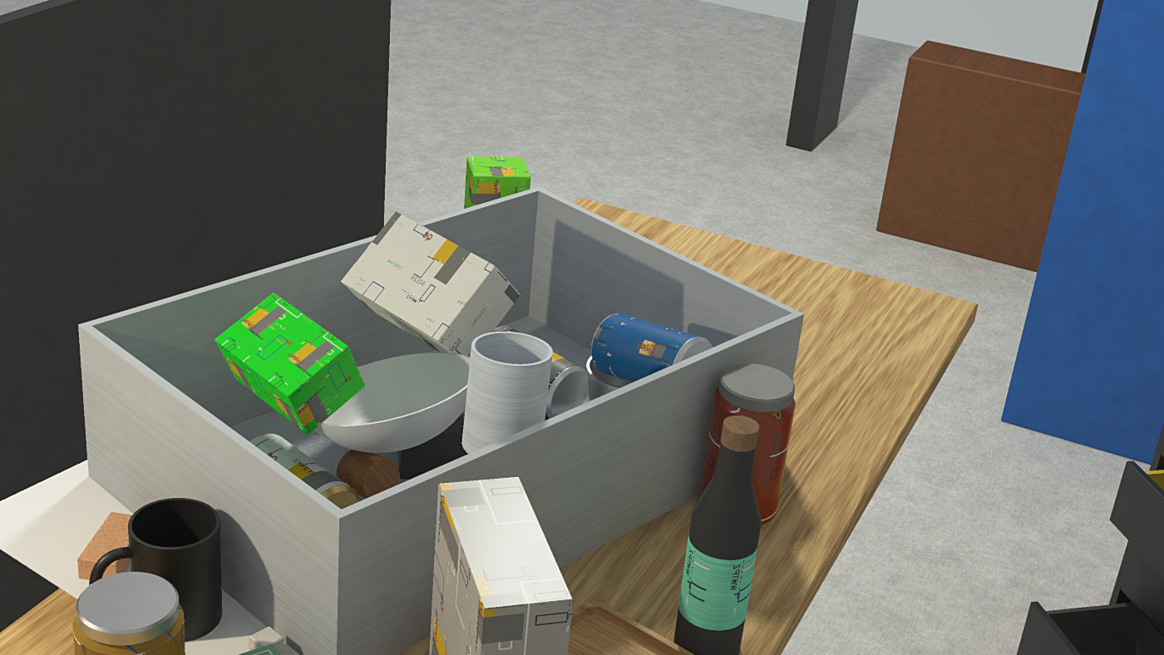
**Which is at a greater distance from the camera, the box seen at [290, 362] or the jar seen at [129, 617]?**
box

**Which is at a greater distance from the camera, the mug seen at [177, 563] or the bowl seen at [400, 397]?**
bowl

**Which is at a greater distance from the camera, point [733, 563] or point [490, 189]?**
point [490, 189]

**Which is at a greater distance from the camera, point [388, 422] or point [969, 627]?**
point [969, 627]

**Which is at a greater distance from the camera, point [364, 231] or point [117, 606]?**
point [364, 231]

**Estimate the camera's range to point [441, 623]. Use feet.**
4.1

**If you stretched a string from point [364, 231] straight to the jar seen at [129, 617], how long would it be? Use feet.**
4.2

